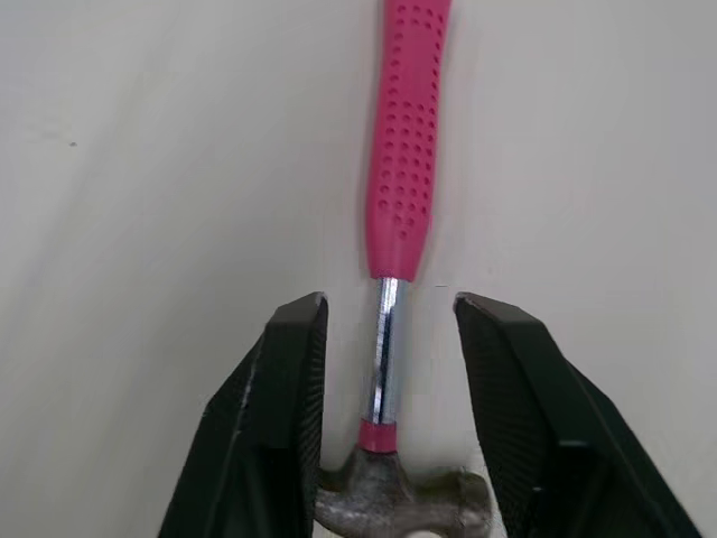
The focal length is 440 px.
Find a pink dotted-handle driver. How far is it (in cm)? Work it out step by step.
Location: (401, 178)
Endpoints: (375, 135), (436, 141)
Size in the image = sqrt((436 - 375)^2 + (141 - 135)^2) = 61 px
Physical size: about 1.9 cm
Depth = focal length * physical size / size in the image = 440 * 1.9 / 61 = 13.7 cm
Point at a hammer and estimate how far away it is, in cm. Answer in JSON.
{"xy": [366, 499], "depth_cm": 11.8}
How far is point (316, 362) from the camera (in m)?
0.08
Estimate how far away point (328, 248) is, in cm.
13.9
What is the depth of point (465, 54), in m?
0.15
